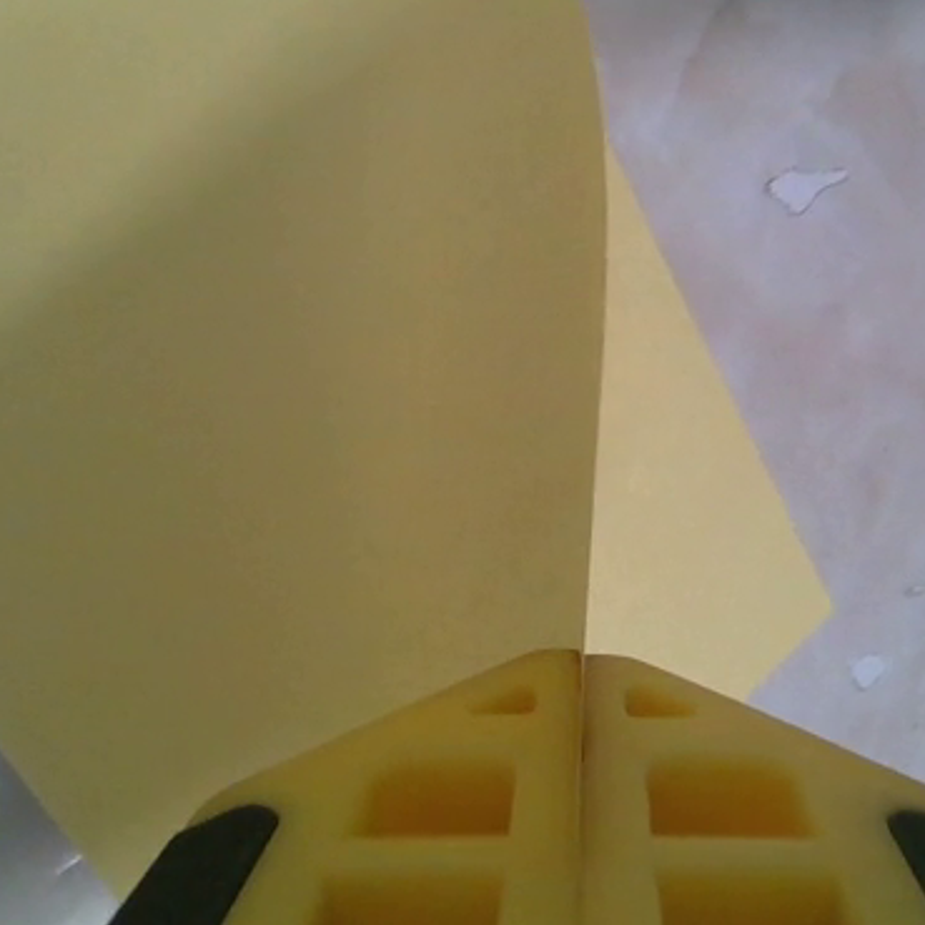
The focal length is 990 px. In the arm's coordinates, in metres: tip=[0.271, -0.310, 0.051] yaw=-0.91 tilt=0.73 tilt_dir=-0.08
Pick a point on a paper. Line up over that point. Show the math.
Paper: at (189, 239)
Going straight down, the gripper lands at: (432, 630)
Gap right in the picture: about -0.030 m
Gap up in the picture: about 0.048 m
Picture right, in the arm's axes = (cos(yaw), sin(yaw)) = (cos(-0.91), sin(-0.91)) = (0.614, -0.790)
Picture up, in the arm's axes = (-sin(yaw), cos(yaw)) = (0.790, 0.614)
Move = gap right * picture right + gap up * picture up = -0.030 * (0.614, -0.790) + 0.048 * (0.790, 0.614) = (0.020, 0.053) m
Target = tip + move = (0.271, -0.310) + (0.020, 0.053) = (0.291, -0.257) m
Distance to move = sqrt(0.020^2 + 0.053^2) = 0.057 m
Already lined up (within 0.02 m)? 0.057 >= 0.02, so no
